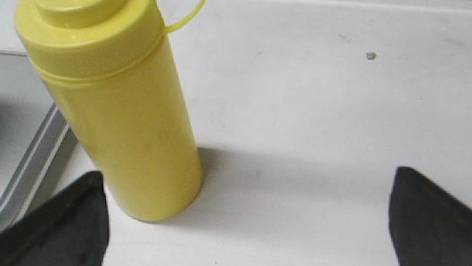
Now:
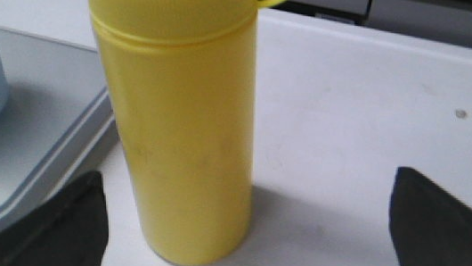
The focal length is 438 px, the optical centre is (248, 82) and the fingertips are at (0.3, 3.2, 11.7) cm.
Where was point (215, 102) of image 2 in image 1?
[145, 108]
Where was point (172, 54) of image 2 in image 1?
[103, 84]
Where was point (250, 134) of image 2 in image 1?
[183, 119]
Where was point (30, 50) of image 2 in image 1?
out of view
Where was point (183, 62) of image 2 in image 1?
[114, 87]
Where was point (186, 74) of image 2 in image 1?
[118, 95]
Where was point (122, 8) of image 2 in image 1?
[57, 62]
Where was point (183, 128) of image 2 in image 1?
[124, 131]
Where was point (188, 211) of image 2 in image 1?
[145, 184]
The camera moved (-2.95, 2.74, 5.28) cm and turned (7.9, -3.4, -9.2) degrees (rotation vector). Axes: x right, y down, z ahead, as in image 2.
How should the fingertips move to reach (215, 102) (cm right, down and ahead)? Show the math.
Same point in image 1: (145, 108)
Lens distortion: small
Corrected for the turn = (145, 108) rotated by (-7.9, 3.4, 9.2) degrees = (163, 154)
Shift in x = 163 - 215 = -52 px
Pixels from centre = 163 - 248 = -85 px
Depth = (focal length · move right - pixels from centre · move ahead) / shift = (438 · (-2.95) - (-85) · 5.28) / (-52) = (-1292.1 - (-448.8)) / (-52) = -843.3 / (-52) = 16.2 cm
Right of the camera = (x - centre x) · depth / focal length = (215 - 248) · 16.2 / 438 = -1.2 cm
Down from the camera = (y - centre y) · depth / focal length = (102 - 82) · 16.2 / 438 = 0.7 cm
From the fingertips = (right, down, depth) - fingertips = (-1.2, 0.7, 16.2) - (0.3, 3.2, 11.7) = (-1.5, -2.5, 4.5) cm
Between the fingers? no
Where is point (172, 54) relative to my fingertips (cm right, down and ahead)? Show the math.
Same point in image 1: (103, 84)
Lens distortion: small
Corrected for the turn = (103, 84) rotated by (-7.9, 3.4, 9.2) degrees = (127, 123)
Shift in y = 123 - 54 = 69 px
Pixels from centre = 123 - 82 = 41 px
Depth = (focal length · move down - pixels from centre · move ahead) / shift = (438 · 2.74 - 41 · 5.28) / 69 = (1200.12 - 216.48) / 69 = 983.64 / 69 = 14.3 cm
Right of the camera = (x - centre x) · depth / focal length = (172 - 248) · 14.3 / 438 = -2.5 cm
Down from the camera = (y - centre y) · depth / focal length = (54 - 82) · 14.3 / 438 = -0.9 cm
From the fingertips = (right, down, depth) - fingertips = (-2.5, -0.9, 14.3) - (0.3, 3.2, 11.7) = (-2.8, -4.1, 2.6) cm
Between the fingers? no
